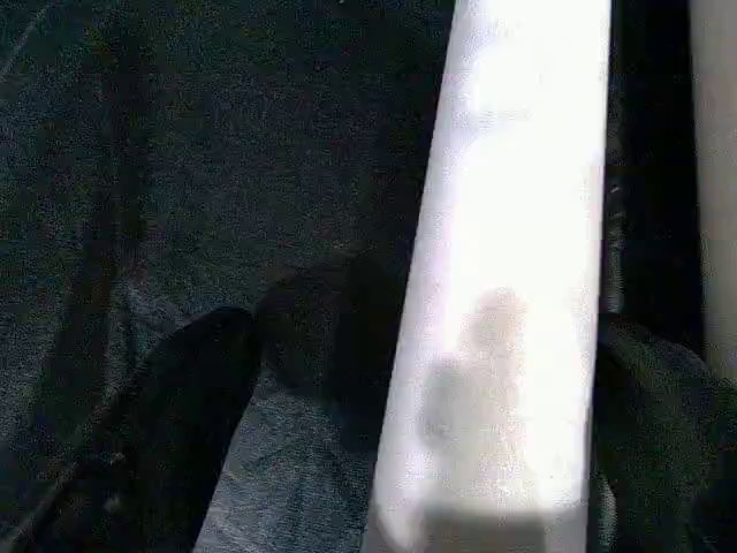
How much distance separates the camera from the spot at pixel (506, 413)? Roughly is fine. Write numbers in words.
Seven centimetres
Of the spot at pixel (504, 521) and the spot at pixel (7, 407), which lies nearer to the camera?
The spot at pixel (504, 521)
Could you estimate how far the spot at pixel (541, 168) is from the camera? Roughly is fine. Write numbers in words.
Eight centimetres
What's the straight distance from the spot at pixel (620, 128) over to the spot at pixel (541, 168)? Roughly is fine. Write numbers in words.
Seven centimetres
Of the spot at pixel (489, 524) and the spot at pixel (620, 128), which is a longer way from the camera?
The spot at pixel (620, 128)
How far into the scene is the spot at pixel (501, 533), counting from the camera? Roughly is fine. Write numbers in words.
Seven centimetres
